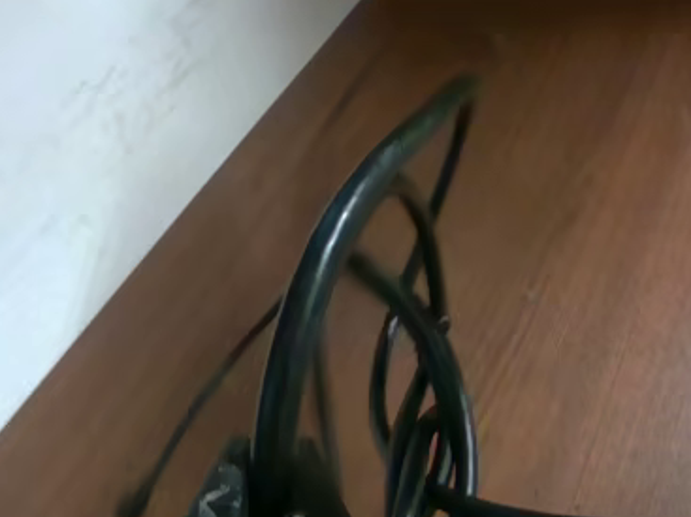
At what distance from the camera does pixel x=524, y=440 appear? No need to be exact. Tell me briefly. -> The camera is separated from pixel x=524, y=440 by 47 cm.
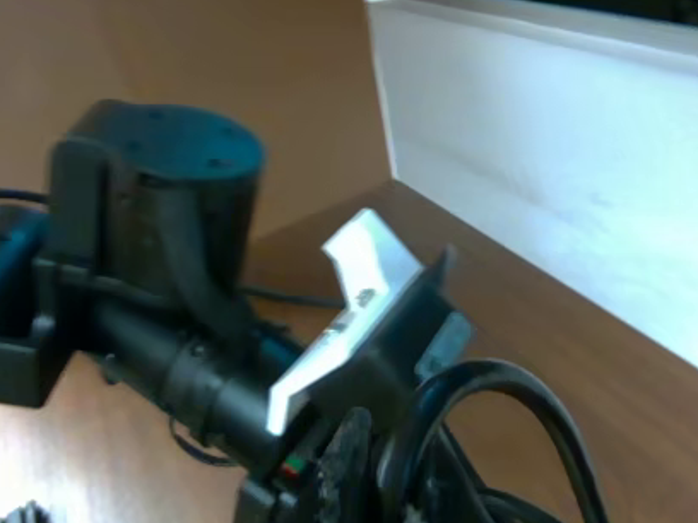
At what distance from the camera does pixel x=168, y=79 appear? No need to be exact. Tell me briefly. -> The camera is separated from pixel x=168, y=79 by 88 cm.
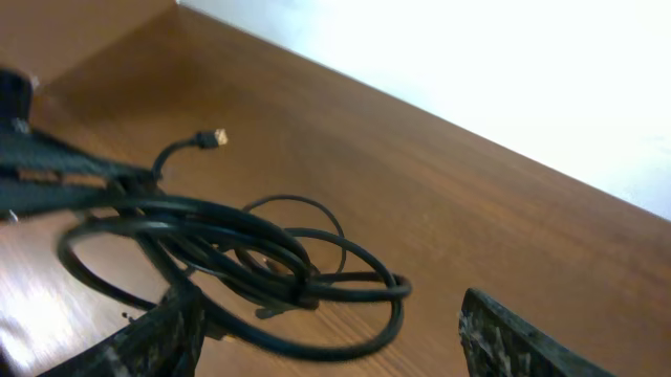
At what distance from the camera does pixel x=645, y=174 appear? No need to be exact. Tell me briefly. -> The camera is separated from pixel x=645, y=174 by 47 cm.
